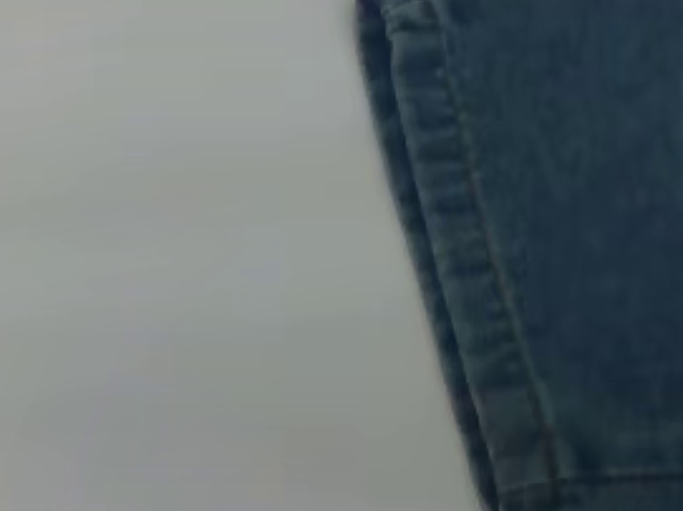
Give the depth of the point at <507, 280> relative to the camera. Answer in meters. about 0.446 meters
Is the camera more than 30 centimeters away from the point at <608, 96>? yes
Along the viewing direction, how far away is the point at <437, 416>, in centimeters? about 42.8 centimeters
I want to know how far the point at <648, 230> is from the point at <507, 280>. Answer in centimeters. about 4.5 centimeters
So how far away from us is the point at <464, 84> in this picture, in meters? about 0.476 meters
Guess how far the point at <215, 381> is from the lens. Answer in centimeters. about 43.0 centimeters
